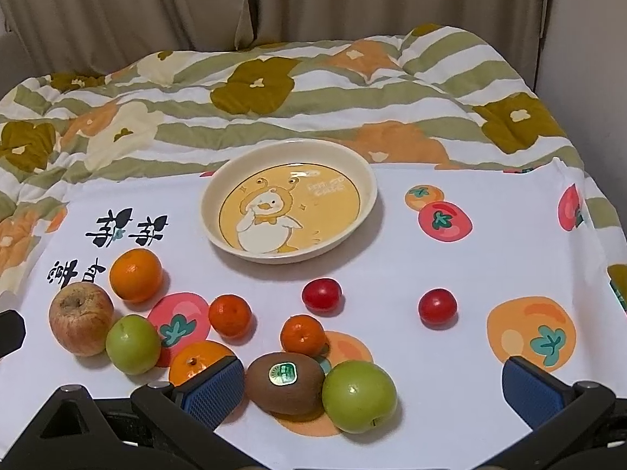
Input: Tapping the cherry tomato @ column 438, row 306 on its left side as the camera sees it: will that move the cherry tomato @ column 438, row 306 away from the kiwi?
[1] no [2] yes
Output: [2]
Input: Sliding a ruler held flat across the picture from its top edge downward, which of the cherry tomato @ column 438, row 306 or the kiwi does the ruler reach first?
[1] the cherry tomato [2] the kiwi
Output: [1]
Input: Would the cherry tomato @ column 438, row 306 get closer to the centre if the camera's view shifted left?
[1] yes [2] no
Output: [2]
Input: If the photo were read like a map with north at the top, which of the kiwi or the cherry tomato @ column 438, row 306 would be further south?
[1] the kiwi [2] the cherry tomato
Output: [1]
